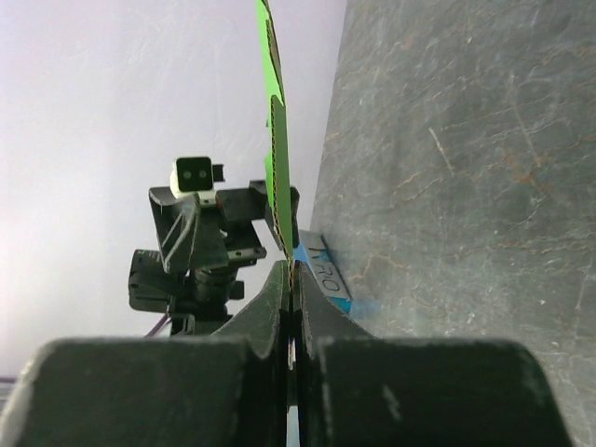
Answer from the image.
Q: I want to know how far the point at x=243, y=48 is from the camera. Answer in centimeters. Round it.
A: 70 cm
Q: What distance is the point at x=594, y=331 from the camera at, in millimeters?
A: 206 mm
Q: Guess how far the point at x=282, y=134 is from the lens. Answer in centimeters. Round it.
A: 14 cm
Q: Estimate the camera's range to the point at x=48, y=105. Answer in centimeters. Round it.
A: 66 cm
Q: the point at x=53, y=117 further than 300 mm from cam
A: yes
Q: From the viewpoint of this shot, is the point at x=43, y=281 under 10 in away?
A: no
